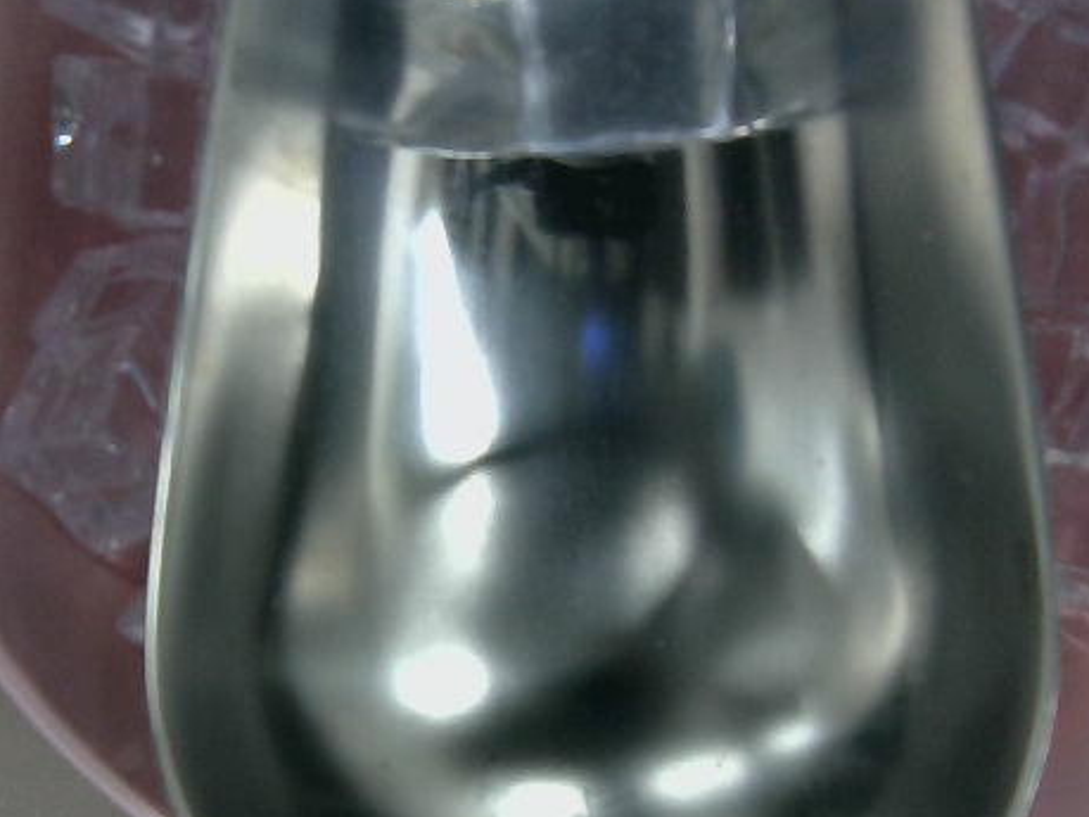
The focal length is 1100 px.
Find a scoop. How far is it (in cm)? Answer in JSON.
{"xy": [603, 651], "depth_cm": 13.7}
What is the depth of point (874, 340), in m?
0.130
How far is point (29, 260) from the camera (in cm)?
16.1
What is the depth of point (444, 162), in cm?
13.0
